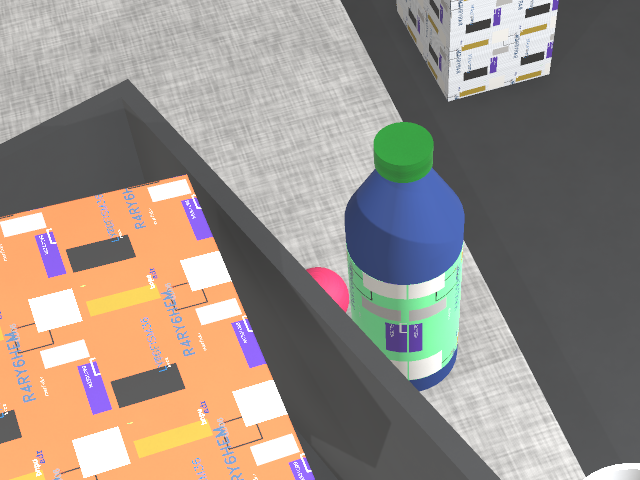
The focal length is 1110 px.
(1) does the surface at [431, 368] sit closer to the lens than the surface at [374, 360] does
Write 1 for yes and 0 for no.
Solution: 0
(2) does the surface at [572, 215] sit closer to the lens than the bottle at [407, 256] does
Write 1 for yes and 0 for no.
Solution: 0
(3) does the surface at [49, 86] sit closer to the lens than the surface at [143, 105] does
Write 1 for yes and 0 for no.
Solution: 0
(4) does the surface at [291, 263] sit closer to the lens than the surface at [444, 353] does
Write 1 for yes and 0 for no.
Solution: 1
